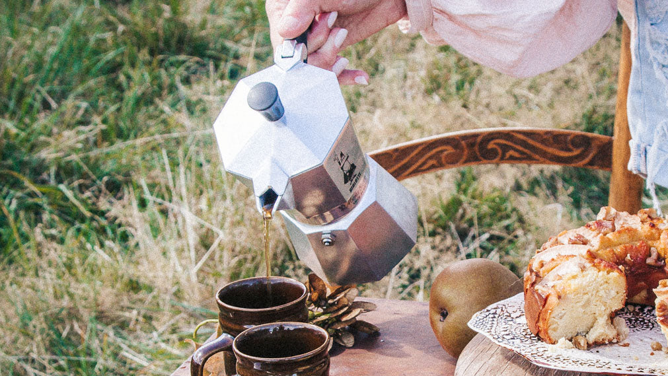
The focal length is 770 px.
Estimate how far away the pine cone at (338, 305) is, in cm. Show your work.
Endpoints: (308, 276), (377, 332)
Real size ~ 14.5 cm
Size in the image = sqrt((377 - 308)**2 + (332 - 276)**2) = 89 px
Distance from the camera = focal length * real size / size in the image = 770 * 14.5 / 89 = 125.4 cm
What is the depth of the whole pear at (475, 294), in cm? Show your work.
Endpoints: (512, 272), (440, 345)
Real size ~ 15.4 cm
Size in the image = sqrt((512 - 440)**2 + (345 - 272)**2) = 103 px
Distance from the camera = focal length * real size / size in the image = 770 * 15.4 / 103 = 115.1 cm
